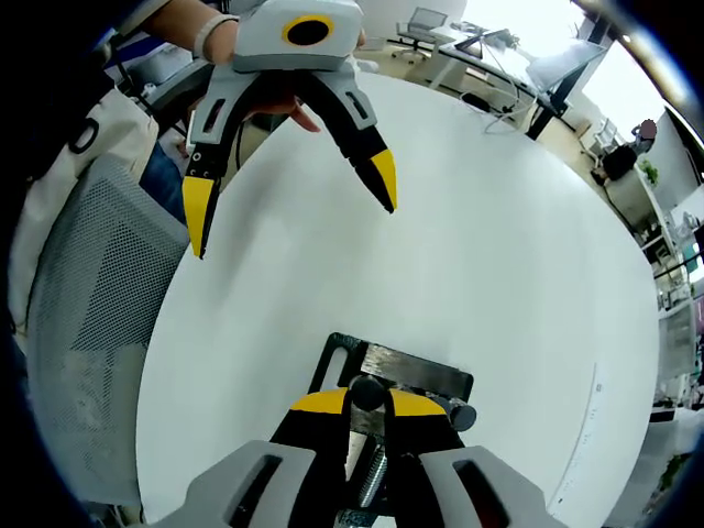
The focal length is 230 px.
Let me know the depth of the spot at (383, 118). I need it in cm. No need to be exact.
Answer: ~30 cm
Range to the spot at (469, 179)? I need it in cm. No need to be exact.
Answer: ~27 cm
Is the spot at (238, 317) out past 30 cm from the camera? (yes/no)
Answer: no
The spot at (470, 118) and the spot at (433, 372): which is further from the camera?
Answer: the spot at (470, 118)
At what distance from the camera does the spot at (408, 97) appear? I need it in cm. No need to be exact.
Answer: ~34 cm
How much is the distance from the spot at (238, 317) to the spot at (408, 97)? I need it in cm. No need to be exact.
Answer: ~45 cm
